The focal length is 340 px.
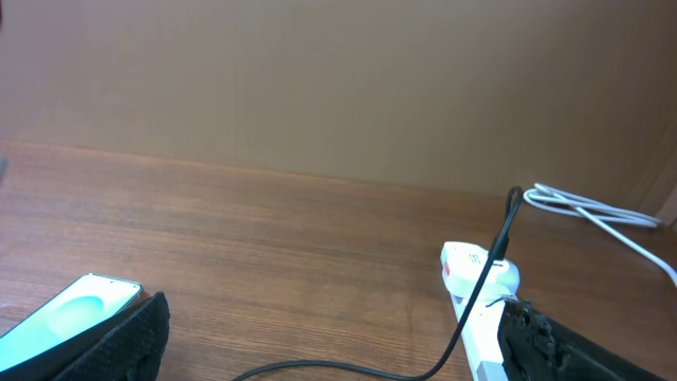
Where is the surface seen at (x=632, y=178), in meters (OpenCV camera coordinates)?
(0.524, -0.020, 0.600)

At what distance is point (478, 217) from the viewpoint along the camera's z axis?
550mm

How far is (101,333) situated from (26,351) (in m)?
0.291

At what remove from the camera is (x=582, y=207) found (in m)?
0.585

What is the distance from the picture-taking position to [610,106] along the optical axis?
1.809 feet

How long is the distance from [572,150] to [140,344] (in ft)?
2.267

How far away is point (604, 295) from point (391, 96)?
39.8 centimetres

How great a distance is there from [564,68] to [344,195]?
1.314 ft

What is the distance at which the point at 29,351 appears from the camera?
0.265 metres

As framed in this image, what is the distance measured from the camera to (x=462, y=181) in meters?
0.629

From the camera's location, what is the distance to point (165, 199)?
1.670ft

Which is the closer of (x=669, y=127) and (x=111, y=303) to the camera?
(x=111, y=303)

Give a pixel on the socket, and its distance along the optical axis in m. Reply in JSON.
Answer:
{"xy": [462, 262], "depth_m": 0.363}

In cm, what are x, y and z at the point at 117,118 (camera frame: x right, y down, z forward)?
(-40.1, -13.2, 62.8)

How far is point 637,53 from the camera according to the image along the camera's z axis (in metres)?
0.516

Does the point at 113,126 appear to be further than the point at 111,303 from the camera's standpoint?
Yes

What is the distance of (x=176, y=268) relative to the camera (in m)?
0.376

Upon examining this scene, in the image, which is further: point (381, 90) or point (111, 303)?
point (381, 90)
